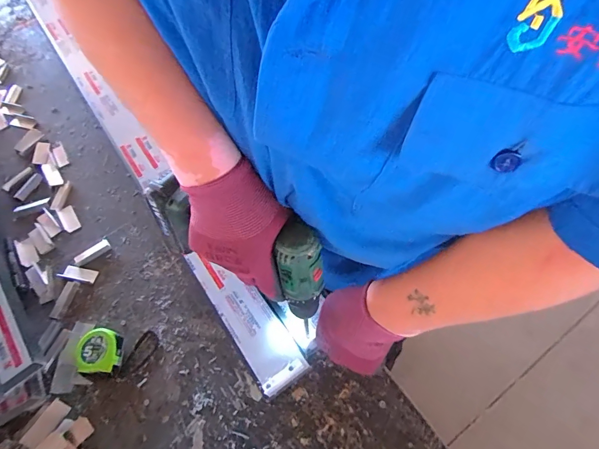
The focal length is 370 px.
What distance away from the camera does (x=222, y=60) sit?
263 mm

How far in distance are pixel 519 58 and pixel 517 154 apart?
2.19 inches

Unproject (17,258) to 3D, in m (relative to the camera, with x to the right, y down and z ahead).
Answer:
(-0.530, 0.063, 0.693)

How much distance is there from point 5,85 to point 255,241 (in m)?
1.021

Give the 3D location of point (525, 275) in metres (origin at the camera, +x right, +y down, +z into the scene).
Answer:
(0.177, 0.040, 0.289)

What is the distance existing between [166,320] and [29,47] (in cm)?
97.9

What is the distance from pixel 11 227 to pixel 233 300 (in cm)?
49.8

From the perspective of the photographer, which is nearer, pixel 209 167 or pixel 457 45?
pixel 457 45

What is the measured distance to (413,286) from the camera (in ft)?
1.250

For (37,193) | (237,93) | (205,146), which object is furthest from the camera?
(37,193)

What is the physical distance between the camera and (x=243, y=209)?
1.179ft

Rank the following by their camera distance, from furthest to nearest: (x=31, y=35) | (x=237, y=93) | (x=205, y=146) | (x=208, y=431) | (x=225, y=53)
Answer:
1. (x=31, y=35)
2. (x=208, y=431)
3. (x=205, y=146)
4. (x=237, y=93)
5. (x=225, y=53)

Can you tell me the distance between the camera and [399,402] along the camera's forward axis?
0.534 m

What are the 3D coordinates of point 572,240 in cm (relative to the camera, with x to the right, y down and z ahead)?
(19.9, 1.1, 26.9)

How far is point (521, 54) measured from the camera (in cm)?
16.3

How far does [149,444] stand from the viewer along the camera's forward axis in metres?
0.530

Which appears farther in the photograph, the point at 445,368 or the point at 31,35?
the point at 445,368

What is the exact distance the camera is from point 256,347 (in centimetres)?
55.6

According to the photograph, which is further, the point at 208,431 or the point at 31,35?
the point at 31,35

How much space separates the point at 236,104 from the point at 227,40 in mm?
56

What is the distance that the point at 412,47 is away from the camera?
0.166m

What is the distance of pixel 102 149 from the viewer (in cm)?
83.4

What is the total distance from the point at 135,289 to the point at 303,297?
1.238ft
